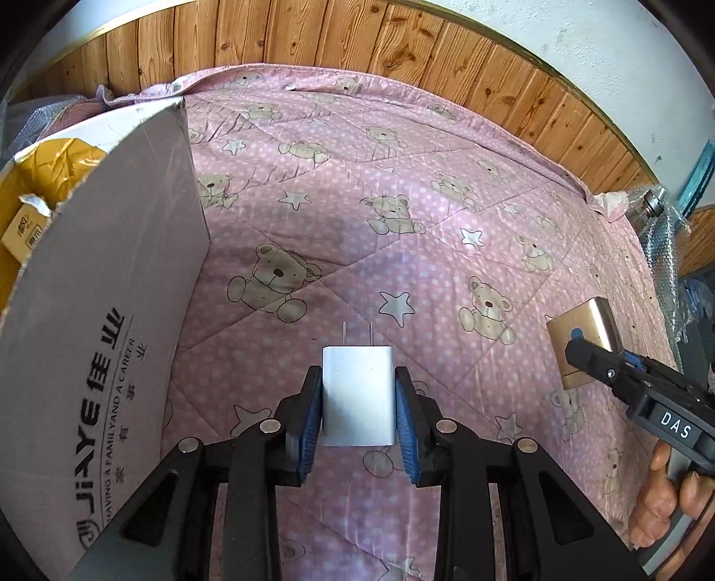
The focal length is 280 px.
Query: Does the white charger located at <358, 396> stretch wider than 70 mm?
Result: no
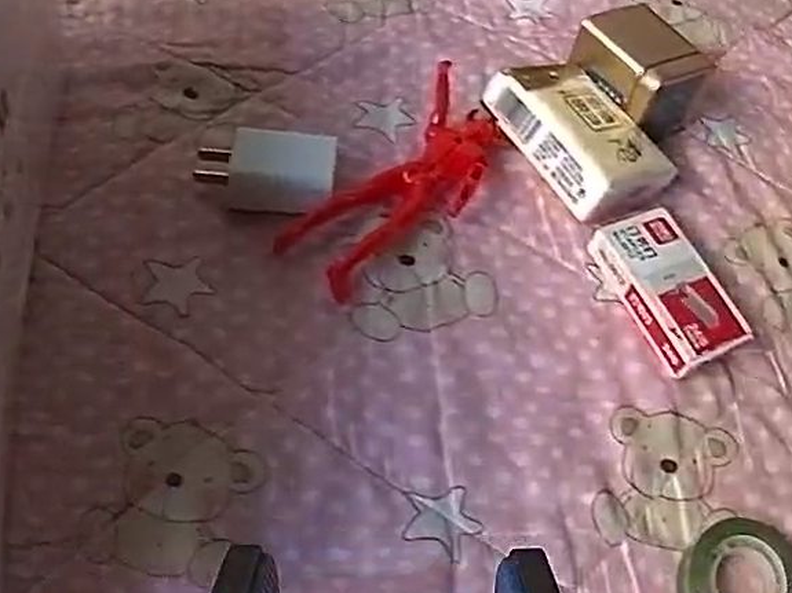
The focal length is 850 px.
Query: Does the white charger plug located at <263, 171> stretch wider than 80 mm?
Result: no
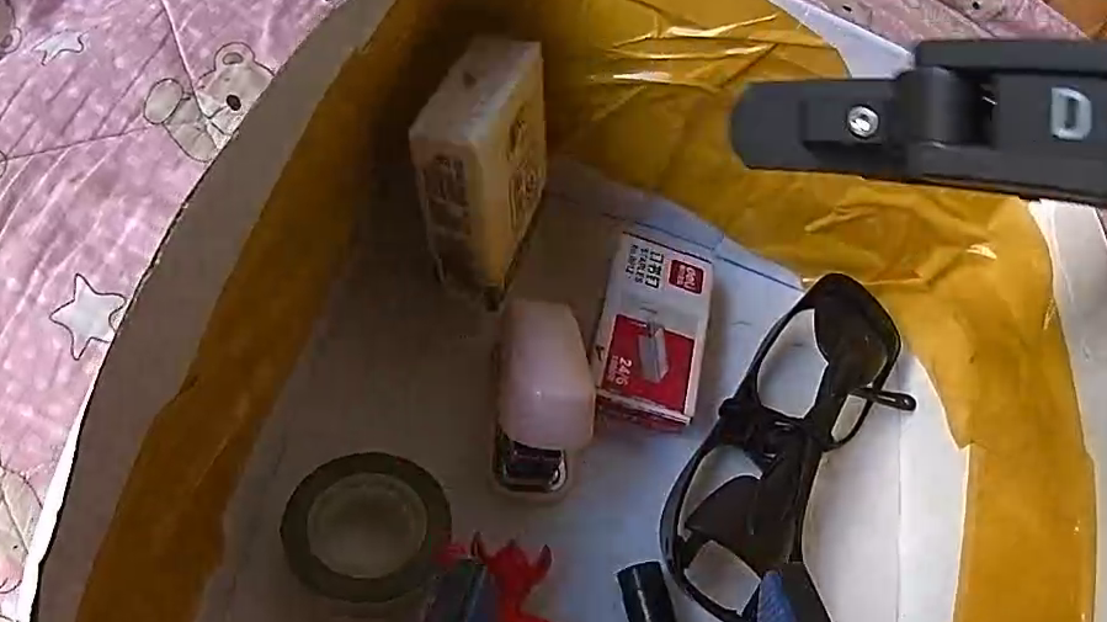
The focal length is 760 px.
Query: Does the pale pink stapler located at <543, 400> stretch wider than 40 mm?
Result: no
